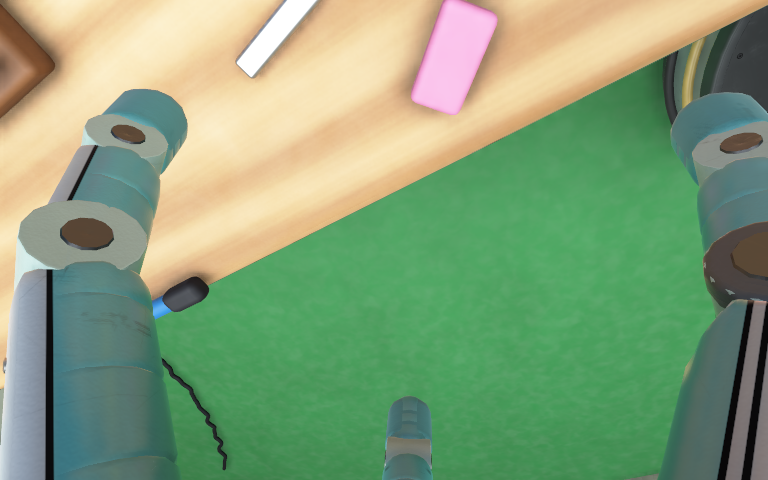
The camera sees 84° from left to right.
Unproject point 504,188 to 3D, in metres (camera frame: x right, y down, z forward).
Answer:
(0.314, -0.134, 1.105)

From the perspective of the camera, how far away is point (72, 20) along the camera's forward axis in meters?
0.219

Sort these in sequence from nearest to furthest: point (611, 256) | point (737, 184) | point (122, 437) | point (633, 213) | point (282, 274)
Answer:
point (122, 437), point (737, 184), point (633, 213), point (611, 256), point (282, 274)

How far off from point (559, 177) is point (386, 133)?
95.2 cm

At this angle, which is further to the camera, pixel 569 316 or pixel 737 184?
pixel 569 316

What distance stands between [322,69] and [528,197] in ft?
3.222

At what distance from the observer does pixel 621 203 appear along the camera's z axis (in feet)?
3.621

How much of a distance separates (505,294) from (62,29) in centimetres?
124.1

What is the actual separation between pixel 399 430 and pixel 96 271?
0.424ft

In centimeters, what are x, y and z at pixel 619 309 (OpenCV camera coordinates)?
(72.2, 21.3, 130.2)

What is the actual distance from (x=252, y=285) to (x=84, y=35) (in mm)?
1198

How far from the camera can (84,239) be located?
6.8cm

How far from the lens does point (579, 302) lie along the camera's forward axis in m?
1.299

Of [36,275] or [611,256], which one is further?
[611,256]

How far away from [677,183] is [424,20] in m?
1.114

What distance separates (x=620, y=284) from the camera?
1249mm

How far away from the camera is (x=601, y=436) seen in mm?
1668

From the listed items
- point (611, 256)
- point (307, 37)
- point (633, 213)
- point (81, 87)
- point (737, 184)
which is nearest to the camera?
point (737, 184)

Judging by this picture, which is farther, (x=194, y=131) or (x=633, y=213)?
(x=633, y=213)

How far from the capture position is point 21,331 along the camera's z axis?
56 millimetres

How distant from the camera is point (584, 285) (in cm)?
126.1

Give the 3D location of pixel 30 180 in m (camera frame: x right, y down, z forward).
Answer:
(-0.230, -0.039, 0.276)

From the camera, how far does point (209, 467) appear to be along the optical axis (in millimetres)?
2043
